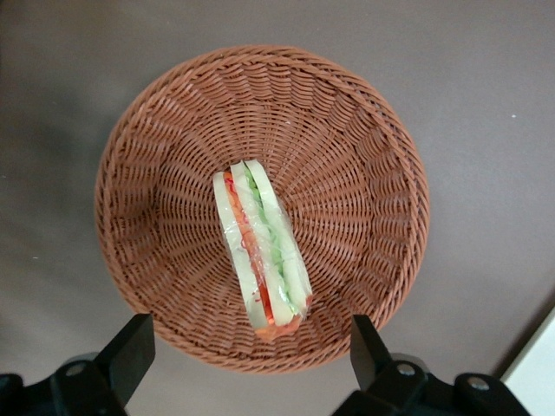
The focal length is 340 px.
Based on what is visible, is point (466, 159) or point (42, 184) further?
point (42, 184)

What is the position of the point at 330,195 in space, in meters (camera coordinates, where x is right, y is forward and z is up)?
(0.048, 0.320, 0.016)

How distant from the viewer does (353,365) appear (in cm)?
14.1

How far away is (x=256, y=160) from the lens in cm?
30.5

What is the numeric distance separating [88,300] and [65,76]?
23.9 cm

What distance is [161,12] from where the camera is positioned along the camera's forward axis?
315 mm

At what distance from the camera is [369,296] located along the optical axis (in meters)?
0.312

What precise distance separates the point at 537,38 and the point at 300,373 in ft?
1.323

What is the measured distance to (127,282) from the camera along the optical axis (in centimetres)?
31.6

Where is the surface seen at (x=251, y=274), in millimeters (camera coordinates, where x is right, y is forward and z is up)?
(-21, 249, -46)

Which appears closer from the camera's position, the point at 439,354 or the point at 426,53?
the point at 426,53

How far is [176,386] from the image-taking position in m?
0.394

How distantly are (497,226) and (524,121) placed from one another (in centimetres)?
10.2

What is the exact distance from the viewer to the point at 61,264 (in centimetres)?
37.2

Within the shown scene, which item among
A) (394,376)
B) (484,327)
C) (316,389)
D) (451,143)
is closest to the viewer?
(394,376)

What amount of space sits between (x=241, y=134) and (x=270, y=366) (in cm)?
22.1

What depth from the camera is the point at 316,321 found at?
33.3cm

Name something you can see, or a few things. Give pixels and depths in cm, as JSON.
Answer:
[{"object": "wrapped sandwich", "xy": [260, 247], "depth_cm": 25.8}, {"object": "reddish-brown wicker basket", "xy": [347, 130], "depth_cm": 30.6}]
